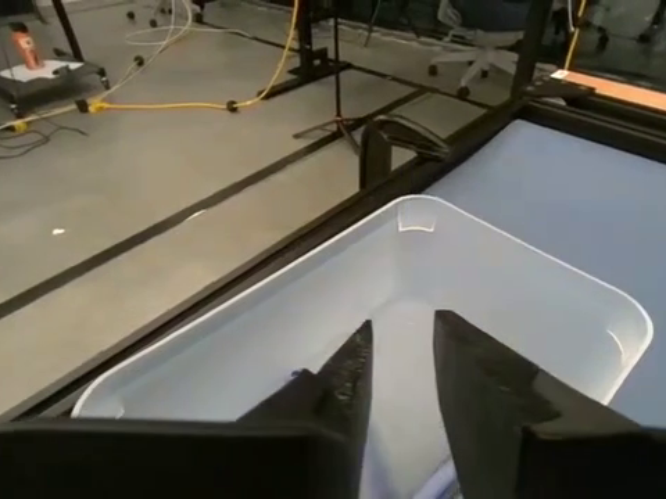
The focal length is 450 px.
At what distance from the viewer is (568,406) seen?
60 millimetres

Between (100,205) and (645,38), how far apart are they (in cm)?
352.1

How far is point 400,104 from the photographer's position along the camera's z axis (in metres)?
2.541

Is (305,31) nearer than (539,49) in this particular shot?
No

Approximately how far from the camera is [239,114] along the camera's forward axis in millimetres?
2505

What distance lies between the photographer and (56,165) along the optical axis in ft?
7.039

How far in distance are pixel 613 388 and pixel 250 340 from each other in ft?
0.465

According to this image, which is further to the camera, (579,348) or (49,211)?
(49,211)

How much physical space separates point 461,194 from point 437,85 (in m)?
2.625

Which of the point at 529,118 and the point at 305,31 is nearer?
the point at 529,118

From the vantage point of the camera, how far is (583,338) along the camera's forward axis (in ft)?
0.632

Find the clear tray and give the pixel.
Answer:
[534,277]

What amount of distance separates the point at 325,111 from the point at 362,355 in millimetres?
2533

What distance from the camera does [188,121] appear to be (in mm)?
2465

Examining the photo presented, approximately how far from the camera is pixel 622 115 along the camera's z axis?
1.407ft

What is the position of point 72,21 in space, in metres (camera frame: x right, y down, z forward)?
(-2.193, -1.926, 3.865)

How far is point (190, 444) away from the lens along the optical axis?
36 mm

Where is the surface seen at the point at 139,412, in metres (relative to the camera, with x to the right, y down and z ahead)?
(-0.072, 0.061, 0.169)
